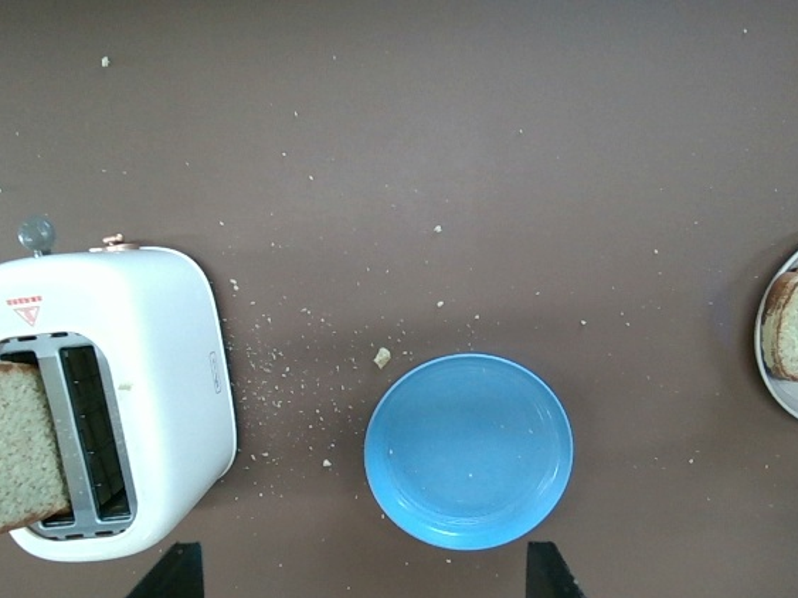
(1) Along the line the hand is pointing, how far ahead of the fingertips does the toaster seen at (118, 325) lie?
Solution: 0.208 metres.
(2) Looking at the image, does the bread slice seen at (4, 485) sit to the right of the end effector? Answer yes or no.
Solution: No.
(3) side-to-side offset of the blue plate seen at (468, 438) from fingertips
Solution: Right: 0.075 metres.
(4) How far do I shift left or right to line up with the toaster?
Solution: Left: 0.180 metres.
(5) how far is the blue plate in front of gripper along the direction its pointing
Solution: 0.371 metres.
(6) How much do I need to move up or down, in my own frame, to center the gripper on the toaster?
Solution: Up: 0.058 metres.
